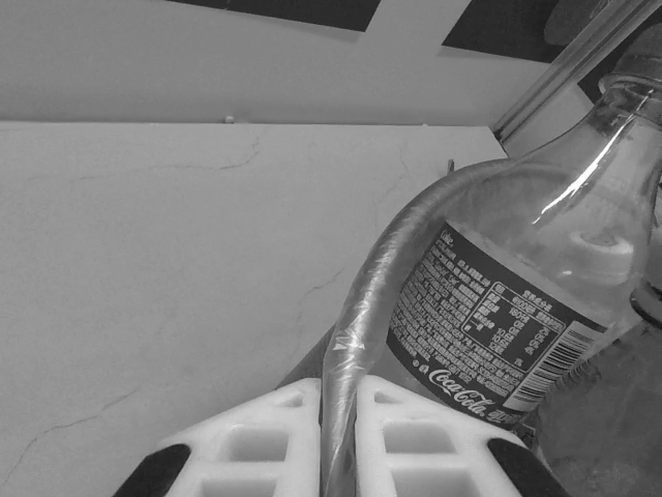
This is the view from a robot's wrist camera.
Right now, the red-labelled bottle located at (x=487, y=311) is 2.3 in from the gripper tips.
